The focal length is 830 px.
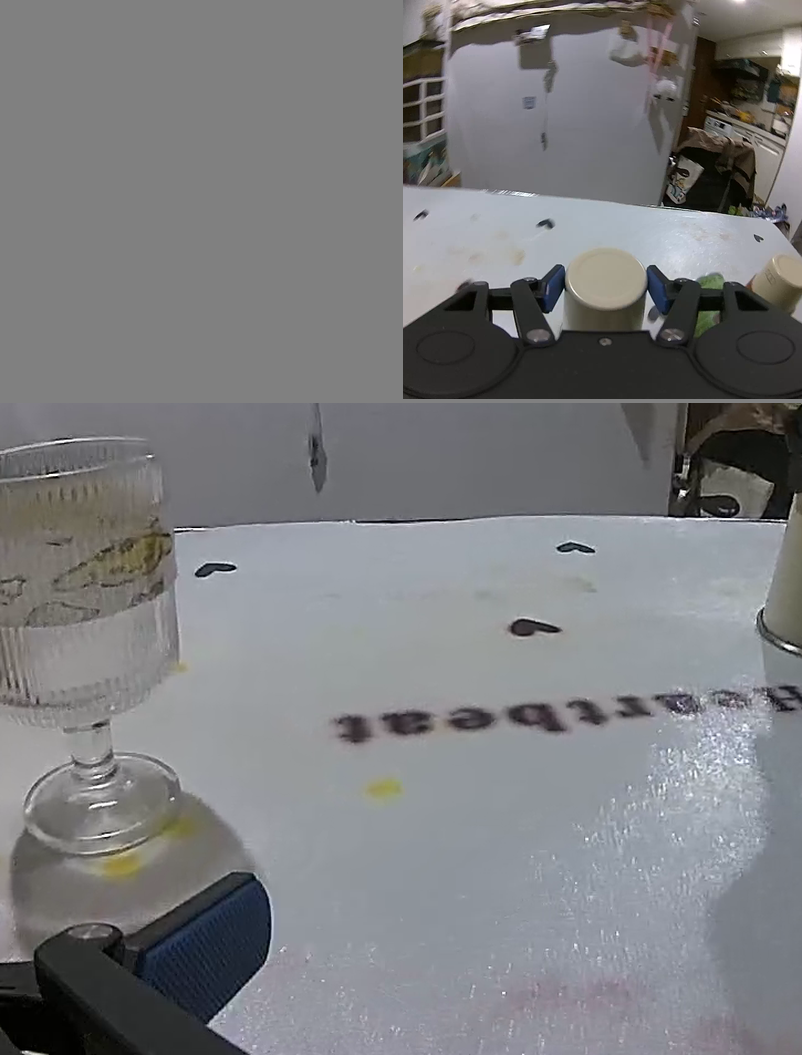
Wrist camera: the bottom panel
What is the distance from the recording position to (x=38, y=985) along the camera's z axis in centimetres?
9.3

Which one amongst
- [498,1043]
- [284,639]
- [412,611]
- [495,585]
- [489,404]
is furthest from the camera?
[489,404]

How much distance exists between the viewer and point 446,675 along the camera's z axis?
0.384 metres

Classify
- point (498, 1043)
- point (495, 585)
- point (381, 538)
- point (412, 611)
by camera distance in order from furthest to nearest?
1. point (381, 538)
2. point (495, 585)
3. point (412, 611)
4. point (498, 1043)

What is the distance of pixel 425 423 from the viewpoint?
1.193 metres

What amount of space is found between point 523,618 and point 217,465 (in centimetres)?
88.3

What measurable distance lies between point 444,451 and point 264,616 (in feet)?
2.792

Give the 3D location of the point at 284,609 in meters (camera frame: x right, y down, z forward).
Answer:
(-0.067, -0.067, 0.467)

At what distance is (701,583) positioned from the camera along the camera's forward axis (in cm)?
51.2

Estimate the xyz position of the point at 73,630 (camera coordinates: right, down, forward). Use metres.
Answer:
(-0.095, -0.027, 0.222)

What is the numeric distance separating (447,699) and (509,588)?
161 millimetres

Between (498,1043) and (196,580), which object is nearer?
(498,1043)

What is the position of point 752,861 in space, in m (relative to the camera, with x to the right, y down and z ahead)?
(0.113, 0.045, 0.249)

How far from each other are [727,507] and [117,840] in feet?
4.056

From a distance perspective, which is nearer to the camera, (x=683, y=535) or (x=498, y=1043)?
(x=498, y=1043)

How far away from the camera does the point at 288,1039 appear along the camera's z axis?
0.635 feet

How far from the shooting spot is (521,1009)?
0.201 metres

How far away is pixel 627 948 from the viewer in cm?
21.9

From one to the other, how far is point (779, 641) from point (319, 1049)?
34.7 centimetres

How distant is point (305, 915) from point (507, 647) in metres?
0.217

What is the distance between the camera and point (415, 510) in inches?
49.37

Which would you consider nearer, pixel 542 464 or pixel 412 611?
pixel 412 611

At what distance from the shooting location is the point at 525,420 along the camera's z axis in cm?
120.5
